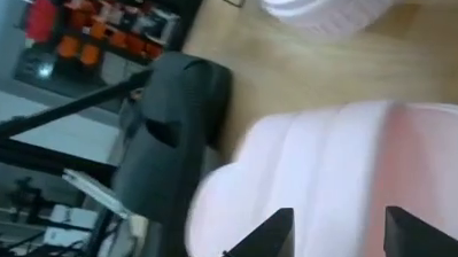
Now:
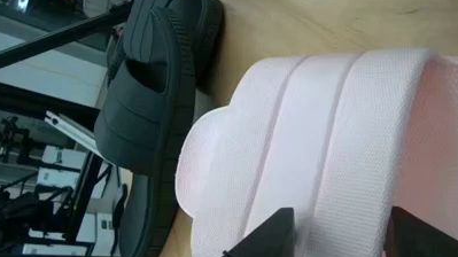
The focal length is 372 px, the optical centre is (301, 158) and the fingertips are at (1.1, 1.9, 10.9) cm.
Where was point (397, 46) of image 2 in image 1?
[373, 99]
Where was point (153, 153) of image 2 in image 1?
[167, 201]
